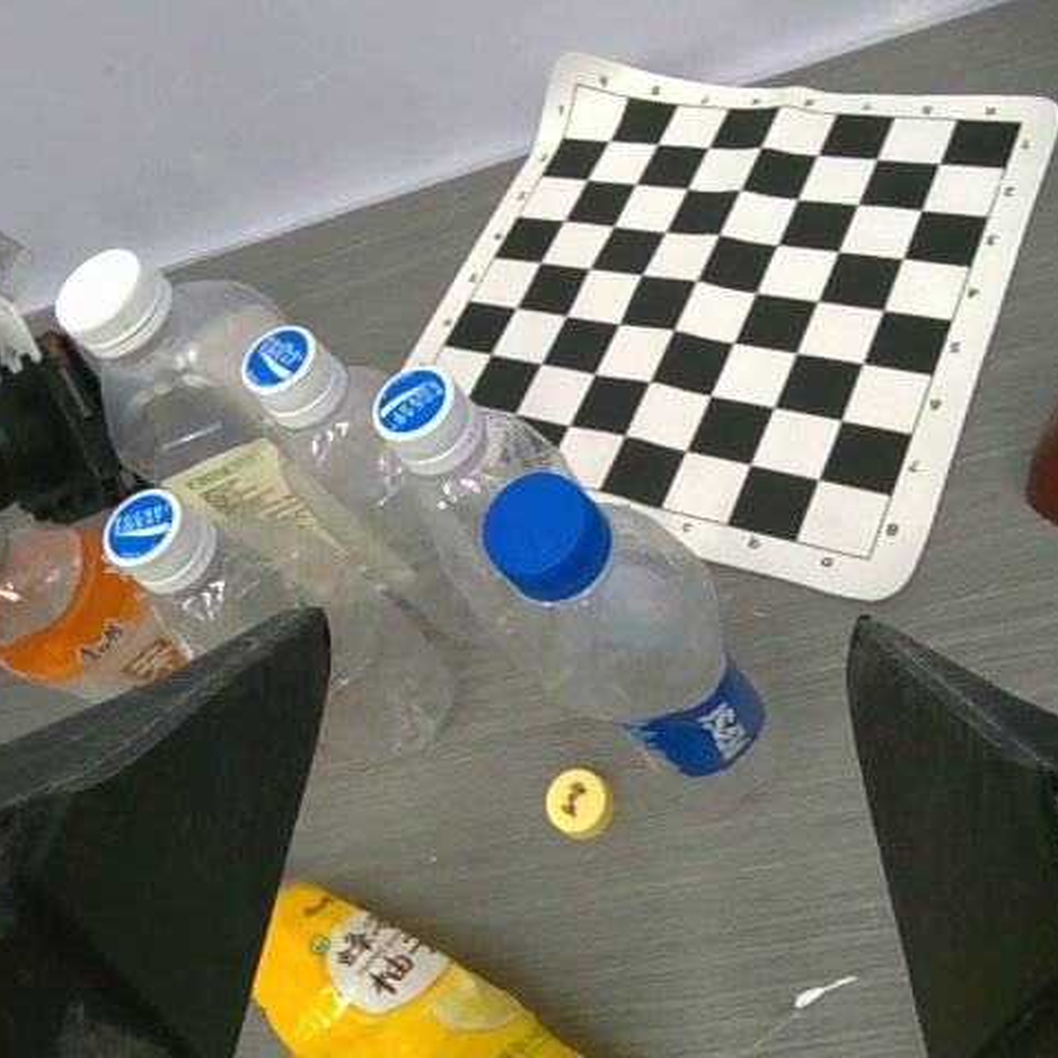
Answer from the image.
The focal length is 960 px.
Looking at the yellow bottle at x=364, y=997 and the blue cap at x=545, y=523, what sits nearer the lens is the blue cap.
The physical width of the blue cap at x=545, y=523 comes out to 3.4 cm.
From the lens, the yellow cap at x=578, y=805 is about 43.5 cm away.
